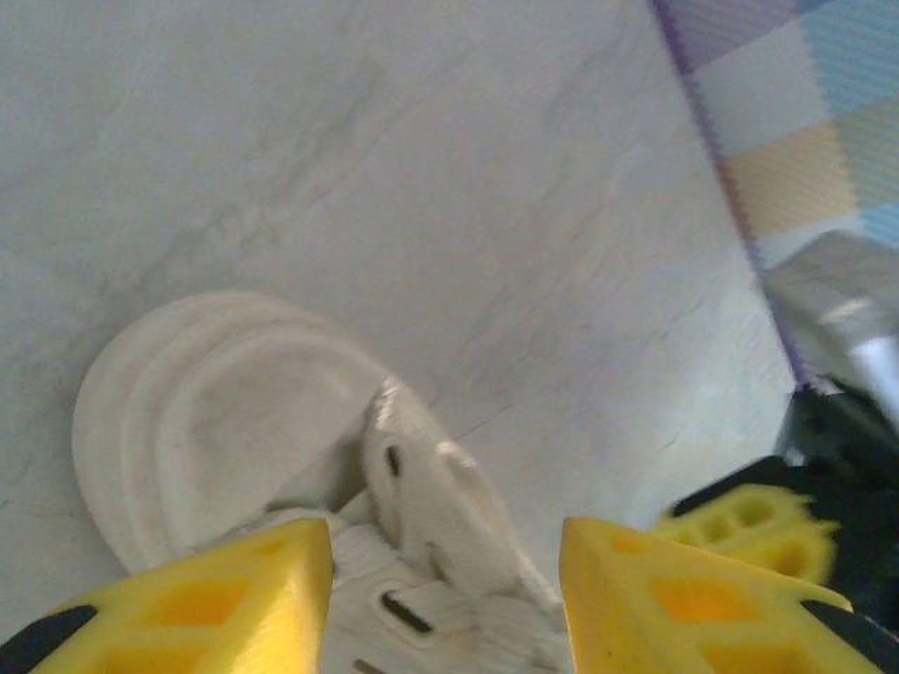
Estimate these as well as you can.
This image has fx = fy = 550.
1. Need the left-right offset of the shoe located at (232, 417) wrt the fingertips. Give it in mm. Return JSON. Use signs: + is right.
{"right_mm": -52}
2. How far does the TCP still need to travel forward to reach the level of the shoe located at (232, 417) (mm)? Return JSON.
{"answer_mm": 44}
